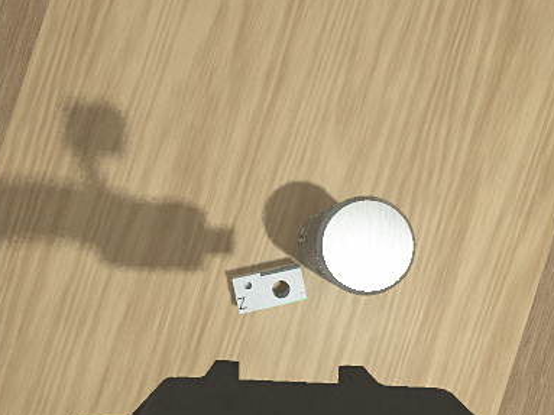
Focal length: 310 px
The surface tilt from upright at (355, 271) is 90°.
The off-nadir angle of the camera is 7°.
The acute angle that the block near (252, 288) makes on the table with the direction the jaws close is 14°.
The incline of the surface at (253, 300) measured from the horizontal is 0°.
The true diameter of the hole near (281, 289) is 1.8 cm.
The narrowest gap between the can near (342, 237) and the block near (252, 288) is 0.6 cm.
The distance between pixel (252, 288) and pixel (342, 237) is 11.8 cm.
